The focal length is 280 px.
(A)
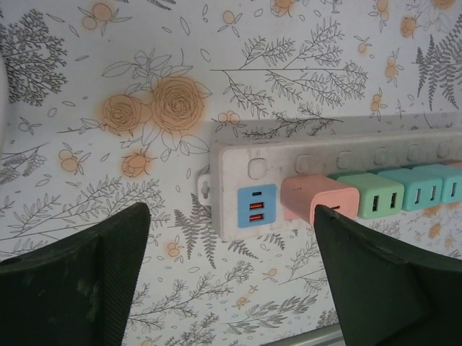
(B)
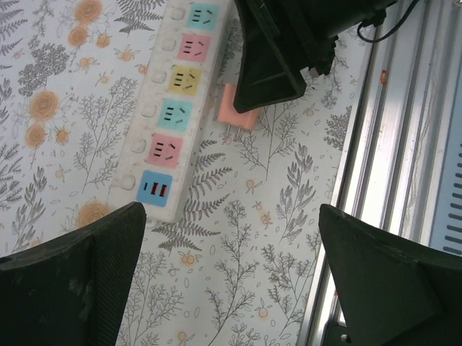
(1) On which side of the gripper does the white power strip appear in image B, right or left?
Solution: left
